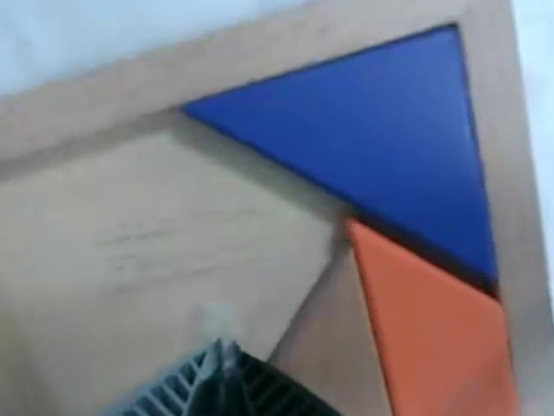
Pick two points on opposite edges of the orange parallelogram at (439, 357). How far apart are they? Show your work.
Real size ≈ 2.5 cm
Opposite edges: (382, 372), (506, 342)
Size in the image = √((506 − 382)² + (372 − 342)²) = 128 px
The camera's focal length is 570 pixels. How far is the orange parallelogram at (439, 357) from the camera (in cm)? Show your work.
Distance from the camera = focal length × real size ÷ size in the image = 570 × 2.5 ÷ 128 = 11.1 cm
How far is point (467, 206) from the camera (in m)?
0.103
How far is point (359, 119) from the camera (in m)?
0.098
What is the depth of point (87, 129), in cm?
9.9
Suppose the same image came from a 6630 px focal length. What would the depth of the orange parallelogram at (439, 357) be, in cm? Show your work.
Distance from the camera = focal length × real size ÷ size in the image = 6630 × 2.5 ÷ 128 = 129.5 cm
